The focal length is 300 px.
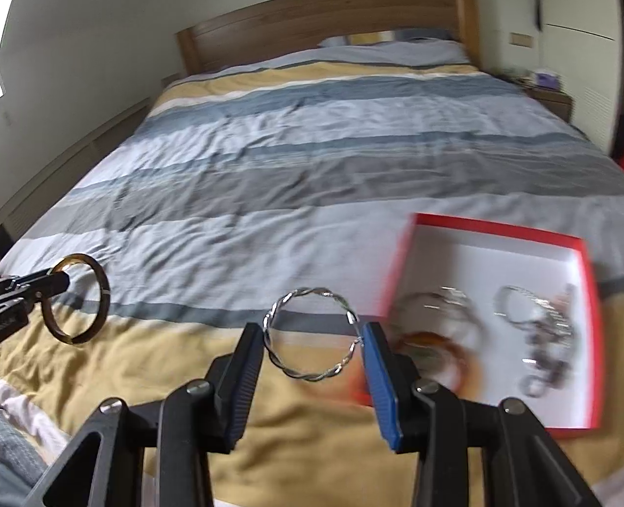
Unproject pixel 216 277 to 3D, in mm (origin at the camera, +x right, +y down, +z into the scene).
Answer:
(-119, 30, 360)

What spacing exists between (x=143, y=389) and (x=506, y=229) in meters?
0.415

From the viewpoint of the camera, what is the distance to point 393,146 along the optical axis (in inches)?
21.46

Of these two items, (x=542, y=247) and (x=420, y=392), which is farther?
(x=542, y=247)

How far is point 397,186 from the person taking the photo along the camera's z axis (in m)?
0.429

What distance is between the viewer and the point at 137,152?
0.913m

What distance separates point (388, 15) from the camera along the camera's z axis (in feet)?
4.135

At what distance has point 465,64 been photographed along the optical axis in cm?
109.4

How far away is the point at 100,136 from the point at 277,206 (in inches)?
70.63

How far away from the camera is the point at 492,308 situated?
253 millimetres

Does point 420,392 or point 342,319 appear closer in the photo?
point 420,392

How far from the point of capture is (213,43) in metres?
1.504

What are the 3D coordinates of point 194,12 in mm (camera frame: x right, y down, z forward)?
(-761, -1554, 1371)

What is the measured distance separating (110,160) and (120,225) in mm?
647

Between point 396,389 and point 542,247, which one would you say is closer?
point 396,389

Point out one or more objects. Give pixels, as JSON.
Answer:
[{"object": "red box", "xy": [594, 314]}, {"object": "amber bangle", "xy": [452, 346]}, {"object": "twisted silver bangle", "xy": [310, 375]}]

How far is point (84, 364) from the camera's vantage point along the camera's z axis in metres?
0.282

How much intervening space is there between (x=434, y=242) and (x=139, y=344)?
36.1 cm
